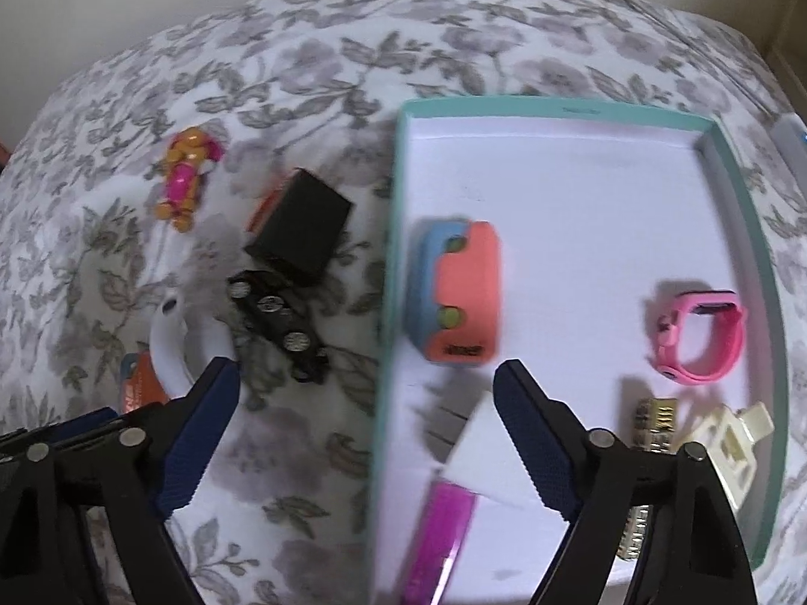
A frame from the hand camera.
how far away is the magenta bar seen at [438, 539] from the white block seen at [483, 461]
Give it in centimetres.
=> 5.0 cm.
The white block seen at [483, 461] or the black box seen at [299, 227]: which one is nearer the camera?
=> The white block.
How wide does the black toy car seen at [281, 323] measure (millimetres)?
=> 27 mm.
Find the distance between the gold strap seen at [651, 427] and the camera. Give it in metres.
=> 0.116 m.
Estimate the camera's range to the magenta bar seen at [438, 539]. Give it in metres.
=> 0.131 m.
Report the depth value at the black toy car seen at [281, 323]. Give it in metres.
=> 0.171 m.
